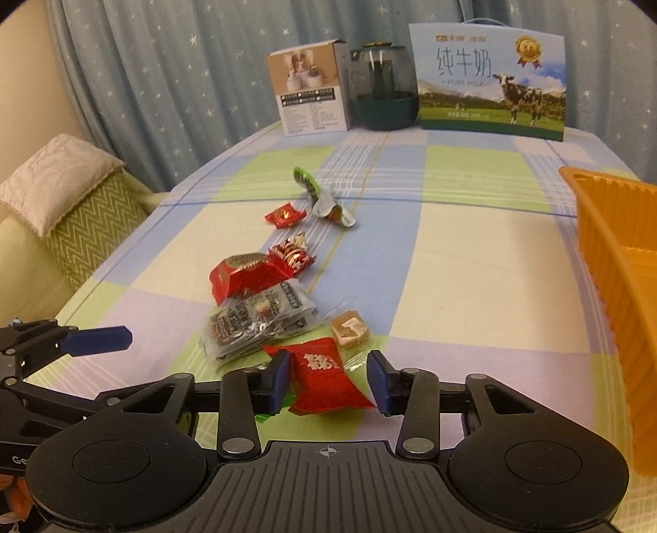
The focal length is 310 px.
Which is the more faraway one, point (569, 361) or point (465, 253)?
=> Looks like point (465, 253).
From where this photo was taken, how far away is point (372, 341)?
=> Approximately 7.9 inches.
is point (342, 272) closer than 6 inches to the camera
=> No.
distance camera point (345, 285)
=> Depth: 9.6 inches.
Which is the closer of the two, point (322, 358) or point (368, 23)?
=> It's point (322, 358).
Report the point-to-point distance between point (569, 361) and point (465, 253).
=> I get 5.0 inches.
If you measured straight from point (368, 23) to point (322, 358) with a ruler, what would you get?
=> Just about 32.0 inches.
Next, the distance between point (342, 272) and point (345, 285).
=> 0.7 inches
